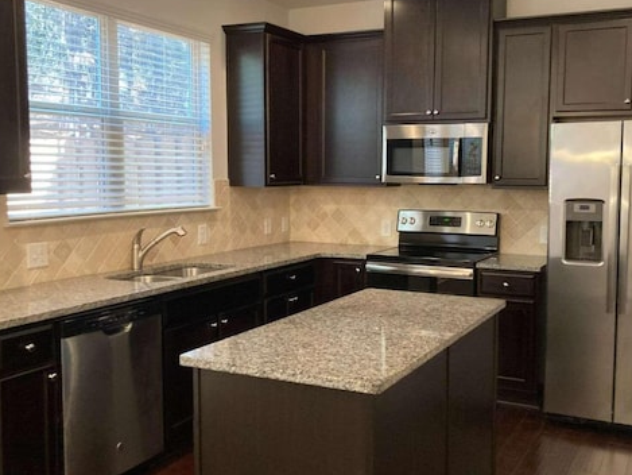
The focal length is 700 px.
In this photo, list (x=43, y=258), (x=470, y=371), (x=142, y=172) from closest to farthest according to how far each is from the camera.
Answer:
(x=470, y=371)
(x=43, y=258)
(x=142, y=172)

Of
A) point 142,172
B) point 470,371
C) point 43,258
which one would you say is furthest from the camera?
point 142,172

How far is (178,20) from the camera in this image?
14.5ft

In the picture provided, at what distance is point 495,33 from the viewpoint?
443 cm

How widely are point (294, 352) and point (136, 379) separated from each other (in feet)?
4.67

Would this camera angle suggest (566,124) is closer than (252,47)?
Yes

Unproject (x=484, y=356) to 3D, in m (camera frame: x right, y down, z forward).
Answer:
(0.70, 0.50, 2.88)

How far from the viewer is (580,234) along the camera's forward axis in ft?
13.1

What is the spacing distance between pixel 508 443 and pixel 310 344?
1996mm

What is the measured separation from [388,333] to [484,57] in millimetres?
2639

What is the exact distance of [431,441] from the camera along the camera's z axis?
2358 millimetres

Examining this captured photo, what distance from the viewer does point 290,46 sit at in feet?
16.5

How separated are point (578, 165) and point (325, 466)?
2620mm

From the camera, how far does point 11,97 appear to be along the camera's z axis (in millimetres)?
3001

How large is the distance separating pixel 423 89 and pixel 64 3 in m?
2.25

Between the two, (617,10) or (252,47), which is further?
(252,47)

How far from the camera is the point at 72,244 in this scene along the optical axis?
12.3ft

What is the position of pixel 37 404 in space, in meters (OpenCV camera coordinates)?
(-1.11, 0.66, 2.86)

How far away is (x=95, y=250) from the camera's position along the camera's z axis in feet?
12.7

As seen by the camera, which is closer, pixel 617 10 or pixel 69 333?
pixel 69 333

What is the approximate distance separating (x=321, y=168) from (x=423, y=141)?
2.87 ft

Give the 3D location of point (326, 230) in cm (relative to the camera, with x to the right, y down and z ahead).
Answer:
(9, -6, 559)

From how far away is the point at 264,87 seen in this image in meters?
4.79
